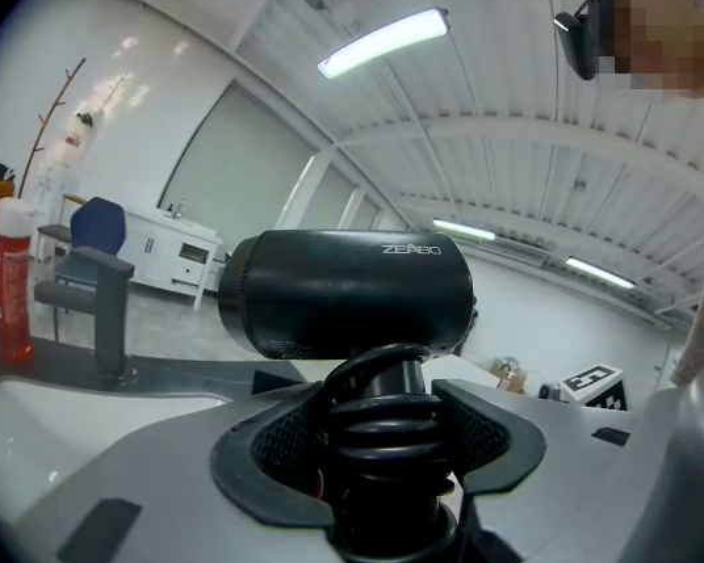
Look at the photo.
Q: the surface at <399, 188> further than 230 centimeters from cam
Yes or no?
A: Yes
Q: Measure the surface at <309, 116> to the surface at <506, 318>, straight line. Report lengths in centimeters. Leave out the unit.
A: 506.6
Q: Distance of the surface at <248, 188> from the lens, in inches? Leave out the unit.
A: 97.8
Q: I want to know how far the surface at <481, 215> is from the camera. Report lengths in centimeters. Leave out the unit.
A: 288.5
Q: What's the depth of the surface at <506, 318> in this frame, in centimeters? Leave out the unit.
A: 343.0
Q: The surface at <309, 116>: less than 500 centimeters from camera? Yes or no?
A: Yes
